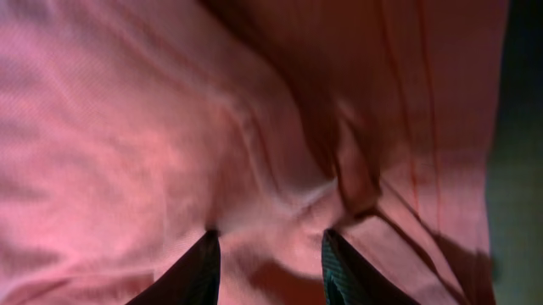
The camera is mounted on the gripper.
Q: How far off is the coral-red cloth at [200, 115] from the hand's fingertips?
A: Distance from the claw tips to the coral-red cloth at [200, 115] is estimated at 52 millimetres.
